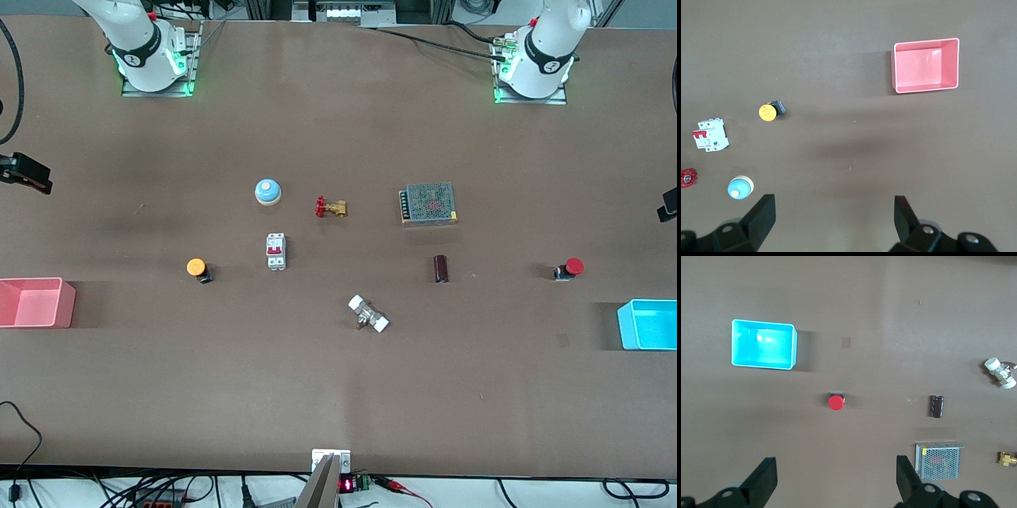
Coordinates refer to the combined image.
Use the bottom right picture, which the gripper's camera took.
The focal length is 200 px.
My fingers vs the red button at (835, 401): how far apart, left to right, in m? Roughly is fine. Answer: 0.03 meters to the left
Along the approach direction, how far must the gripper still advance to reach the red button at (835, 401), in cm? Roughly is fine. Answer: 35 centimeters
